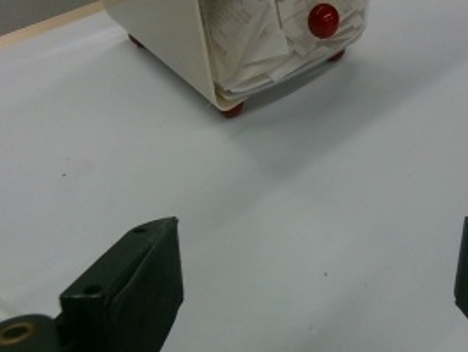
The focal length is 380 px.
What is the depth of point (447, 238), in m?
0.186
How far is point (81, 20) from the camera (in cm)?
34.0
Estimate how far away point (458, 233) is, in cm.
18.8
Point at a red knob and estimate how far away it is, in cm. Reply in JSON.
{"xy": [322, 22], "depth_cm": 20.4}
